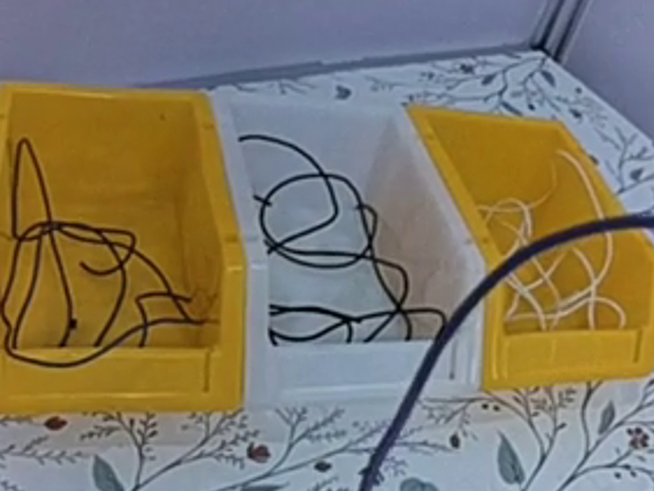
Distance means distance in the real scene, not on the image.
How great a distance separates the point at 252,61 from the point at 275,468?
1.261ft

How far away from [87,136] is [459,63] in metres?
0.405

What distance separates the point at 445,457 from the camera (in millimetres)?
391

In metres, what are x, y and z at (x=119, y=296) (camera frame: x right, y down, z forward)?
(-0.110, 0.028, 0.414)

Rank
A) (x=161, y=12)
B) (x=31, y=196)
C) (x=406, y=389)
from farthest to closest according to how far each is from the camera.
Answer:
(x=161, y=12), (x=31, y=196), (x=406, y=389)

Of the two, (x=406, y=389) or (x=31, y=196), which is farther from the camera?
(x=31, y=196)

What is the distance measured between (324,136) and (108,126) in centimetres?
12.3

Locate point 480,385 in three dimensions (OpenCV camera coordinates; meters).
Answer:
(0.077, 0.071, 0.390)

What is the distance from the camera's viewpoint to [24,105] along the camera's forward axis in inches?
15.99

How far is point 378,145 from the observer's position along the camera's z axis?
18.39 inches

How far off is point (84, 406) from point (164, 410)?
0.117 feet

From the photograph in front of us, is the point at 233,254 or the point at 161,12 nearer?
the point at 233,254

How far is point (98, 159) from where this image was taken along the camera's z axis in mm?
438

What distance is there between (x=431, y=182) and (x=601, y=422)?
17.0 cm

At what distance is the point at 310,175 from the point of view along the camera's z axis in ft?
1.419

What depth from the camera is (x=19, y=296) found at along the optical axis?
390mm

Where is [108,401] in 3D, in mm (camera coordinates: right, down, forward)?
(-96, 68, 335)

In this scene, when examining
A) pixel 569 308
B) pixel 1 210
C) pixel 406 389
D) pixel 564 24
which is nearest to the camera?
pixel 1 210

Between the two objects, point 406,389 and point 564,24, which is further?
point 564,24

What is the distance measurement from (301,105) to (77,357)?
0.201m

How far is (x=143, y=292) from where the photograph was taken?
1.371ft

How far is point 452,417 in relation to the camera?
41.2 centimetres

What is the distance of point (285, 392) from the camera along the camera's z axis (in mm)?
358
